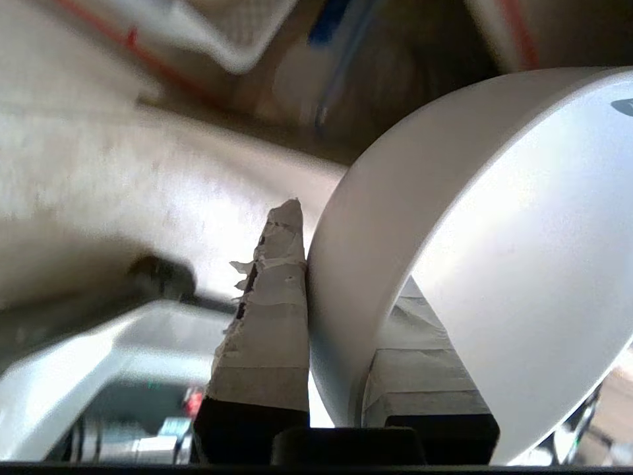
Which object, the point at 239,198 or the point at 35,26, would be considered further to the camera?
the point at 239,198

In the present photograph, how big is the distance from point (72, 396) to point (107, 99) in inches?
15.36

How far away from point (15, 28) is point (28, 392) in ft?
1.359

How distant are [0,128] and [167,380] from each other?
373 millimetres

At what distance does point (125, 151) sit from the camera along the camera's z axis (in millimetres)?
610

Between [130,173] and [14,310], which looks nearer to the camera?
[14,310]

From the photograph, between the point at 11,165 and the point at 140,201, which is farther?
the point at 140,201

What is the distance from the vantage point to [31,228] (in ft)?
1.819

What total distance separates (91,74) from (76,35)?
0.370ft

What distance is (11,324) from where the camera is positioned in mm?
461

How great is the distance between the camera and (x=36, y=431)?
398mm

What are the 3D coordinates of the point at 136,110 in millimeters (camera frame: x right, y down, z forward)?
(-262, -185, 602)

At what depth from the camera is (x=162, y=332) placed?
18.31 inches

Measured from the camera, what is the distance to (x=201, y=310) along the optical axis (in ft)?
1.624

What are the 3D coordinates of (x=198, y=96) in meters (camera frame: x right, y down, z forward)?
(-0.167, -0.197, 0.587)

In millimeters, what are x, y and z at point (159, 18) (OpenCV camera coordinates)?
(-148, -206, 389)

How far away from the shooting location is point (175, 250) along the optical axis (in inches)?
28.46

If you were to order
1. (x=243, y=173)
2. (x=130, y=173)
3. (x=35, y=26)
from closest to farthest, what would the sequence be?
1. (x=35, y=26)
2. (x=130, y=173)
3. (x=243, y=173)

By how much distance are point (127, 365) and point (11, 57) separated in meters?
0.390

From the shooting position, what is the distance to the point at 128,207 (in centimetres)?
64.1

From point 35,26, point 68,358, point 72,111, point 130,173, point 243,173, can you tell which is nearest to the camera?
point 68,358

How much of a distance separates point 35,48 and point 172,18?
0.841 ft

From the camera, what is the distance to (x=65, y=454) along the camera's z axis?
0.476 metres
